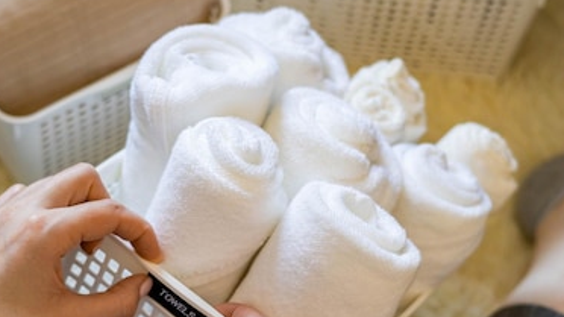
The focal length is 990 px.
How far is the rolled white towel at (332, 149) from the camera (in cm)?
79.4
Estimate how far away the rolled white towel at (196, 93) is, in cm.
79.6
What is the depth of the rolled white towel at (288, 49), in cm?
89.6
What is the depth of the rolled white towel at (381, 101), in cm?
94.4
